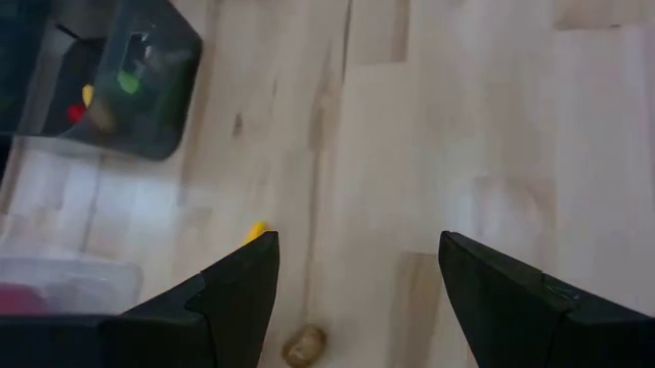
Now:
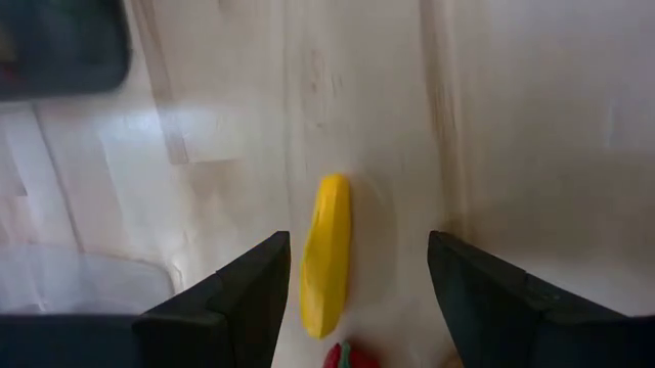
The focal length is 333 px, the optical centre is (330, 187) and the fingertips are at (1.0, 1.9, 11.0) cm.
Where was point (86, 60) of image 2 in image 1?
[151, 140]
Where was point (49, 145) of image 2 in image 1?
[98, 183]
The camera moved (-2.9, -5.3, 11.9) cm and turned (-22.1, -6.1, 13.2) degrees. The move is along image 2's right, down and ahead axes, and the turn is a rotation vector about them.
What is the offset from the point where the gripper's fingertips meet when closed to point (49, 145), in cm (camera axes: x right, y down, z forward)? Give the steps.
Match in image 1: (98, 183)
Lens distortion: small
Corrected for the turn = (98, 183) rotated by (22.1, 6.1, -13.2) degrees = (128, 104)
Parallax in x = 128 − 49 = 79 px
Pixels from centre = 128 − 330 = -202 px
Depth = (focal length × move right − pixels from centre × move ahead) ÷ parallax = (333 × (-2.9) − (-202) × 11.9) ÷ 79 = (-965.7 − (-2403.8)) ÷ 79 = 1438.1 ÷ 79 = 18.2 cm
Right of the camera ≈ -15.6 cm
Down from the camera ≈ -2.3 cm
From the fingertips = (right, down, depth) − fingertips = (-15.6, -2.3, 18.2) − (1.0, 1.9, 11.0) = (-16.6, -4.2, 7.2) cm
Would the fingertips close on that exact spot? no
